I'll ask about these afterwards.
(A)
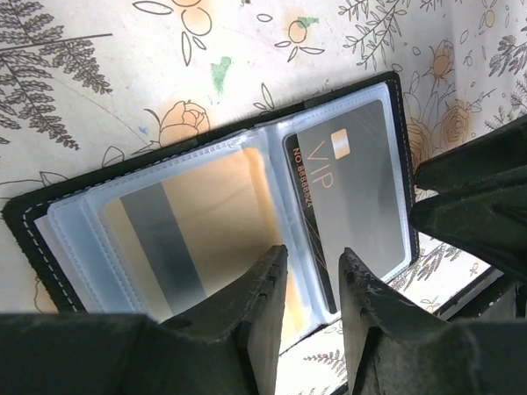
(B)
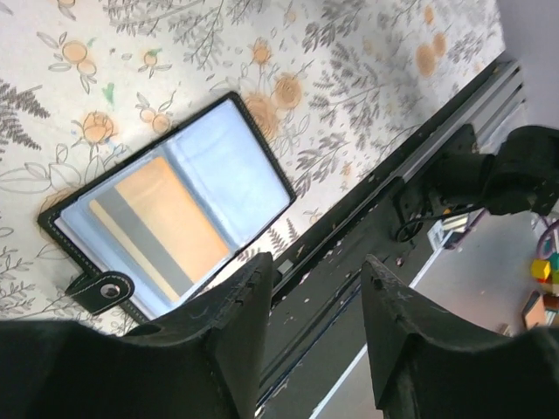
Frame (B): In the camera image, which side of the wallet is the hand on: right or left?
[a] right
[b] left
[a] right
